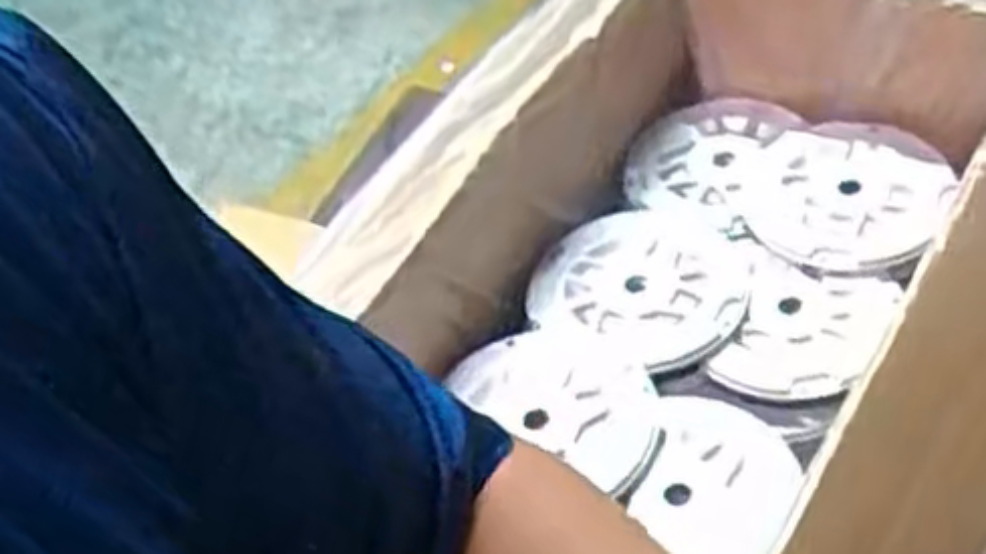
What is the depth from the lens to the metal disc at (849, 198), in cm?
88.1
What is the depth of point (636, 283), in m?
0.839
